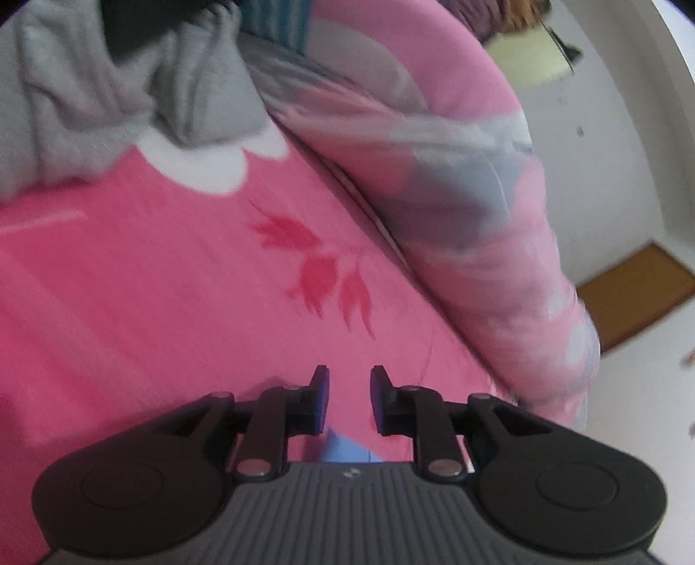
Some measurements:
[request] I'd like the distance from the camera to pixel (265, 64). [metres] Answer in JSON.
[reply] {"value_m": 0.288}
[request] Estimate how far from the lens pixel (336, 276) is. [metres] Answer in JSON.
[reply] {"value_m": 0.273}
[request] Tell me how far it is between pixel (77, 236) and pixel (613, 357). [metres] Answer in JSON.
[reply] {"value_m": 2.398}
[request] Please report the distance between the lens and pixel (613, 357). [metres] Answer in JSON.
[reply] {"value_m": 1.570}
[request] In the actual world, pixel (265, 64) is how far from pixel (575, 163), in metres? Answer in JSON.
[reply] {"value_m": 2.522}
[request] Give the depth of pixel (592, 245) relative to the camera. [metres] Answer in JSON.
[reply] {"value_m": 2.134}
